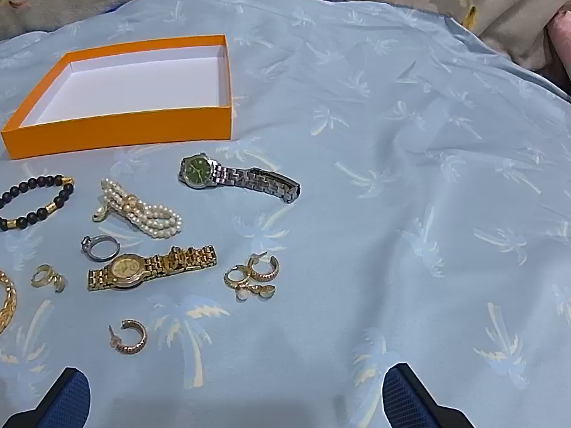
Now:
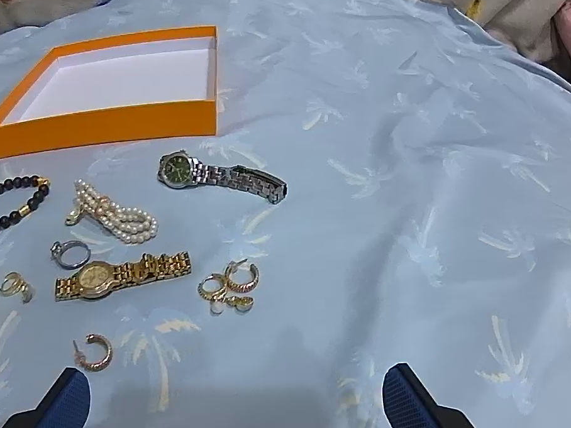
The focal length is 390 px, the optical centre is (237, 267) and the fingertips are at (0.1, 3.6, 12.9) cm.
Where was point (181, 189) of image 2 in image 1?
[202, 189]
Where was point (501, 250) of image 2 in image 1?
[495, 245]
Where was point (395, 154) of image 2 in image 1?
[397, 158]
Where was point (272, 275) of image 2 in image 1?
[291, 266]
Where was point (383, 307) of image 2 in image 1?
[391, 294]
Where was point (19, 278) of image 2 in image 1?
[50, 270]
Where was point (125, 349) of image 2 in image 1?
[159, 333]
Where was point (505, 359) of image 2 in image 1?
[500, 339]
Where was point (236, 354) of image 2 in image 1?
[261, 336]
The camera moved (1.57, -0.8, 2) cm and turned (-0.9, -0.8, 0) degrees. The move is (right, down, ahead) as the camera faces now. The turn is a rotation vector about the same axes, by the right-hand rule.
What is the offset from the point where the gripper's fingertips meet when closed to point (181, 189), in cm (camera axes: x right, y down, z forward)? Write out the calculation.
Match in image 1: (202, 189)
Lens distortion: small
Corrected for the turn = (202, 189) rotated by (0.9, 0.8, 0) degrees = (207, 183)
Disparity in x = 207 - 181 = 26 px
Pixels from centre = 207 - 237 = -30 px
Depth = (focal length * move right - pixels from centre * move ahead) / disparity = (390 * 1.57 - (-30) * 2) / 26 = (612.3 - (-60)) / 26 = 672.3 / 26 = 25.9 cm
Right of the camera ~ -3.8 cm
Down from the camera ~ -5.3 cm
From the fingertips = (right, down, depth) - fingertips = (-3.8, -5.3, 25.9) - (0.1, 3.6, 12.9) = (-3.9, -8.9, 13.0) cm
Between the fingers? no
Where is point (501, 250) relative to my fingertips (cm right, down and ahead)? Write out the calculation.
Match in image 1: (495, 245)
Lens distortion: too large to triangulate
Depth ~ 21.5 cm
Right of the camera ~ 17.4 cm
Down from the camera ~ -1.1 cm
From the fingertips = (right, down, depth) - fingertips = (17.4, -1.1, 21.5) - (0.1, 3.6, 12.9) = (17.3, -4.7, 8.6) cm
Between the fingers? no
